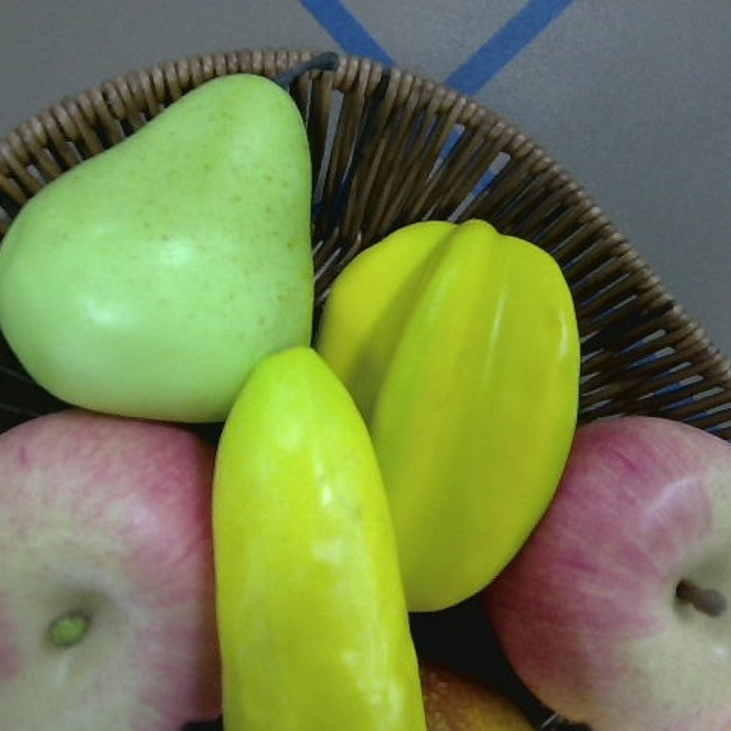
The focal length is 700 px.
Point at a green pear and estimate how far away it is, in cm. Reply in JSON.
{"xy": [154, 273], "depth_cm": 14.6}
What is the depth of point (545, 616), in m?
0.169
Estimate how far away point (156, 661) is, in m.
0.142
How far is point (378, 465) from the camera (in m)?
0.153
